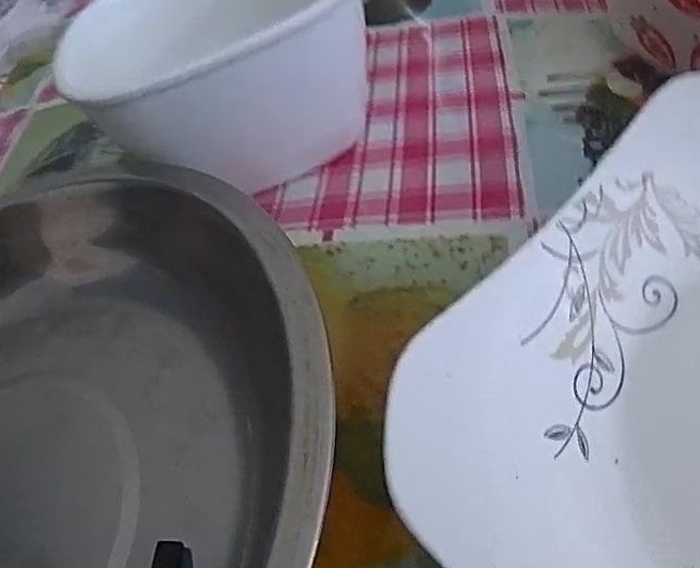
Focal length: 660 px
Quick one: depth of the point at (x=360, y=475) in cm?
15.2
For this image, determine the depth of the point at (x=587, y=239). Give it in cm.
15.3
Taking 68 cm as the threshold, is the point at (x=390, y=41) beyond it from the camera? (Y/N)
N
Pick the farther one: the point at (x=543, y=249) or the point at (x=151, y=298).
point at (x=151, y=298)
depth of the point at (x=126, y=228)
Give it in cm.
18.9
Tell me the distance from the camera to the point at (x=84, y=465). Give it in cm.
15.9
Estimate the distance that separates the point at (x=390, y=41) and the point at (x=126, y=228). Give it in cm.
14.9
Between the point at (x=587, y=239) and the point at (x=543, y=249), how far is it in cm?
1.4
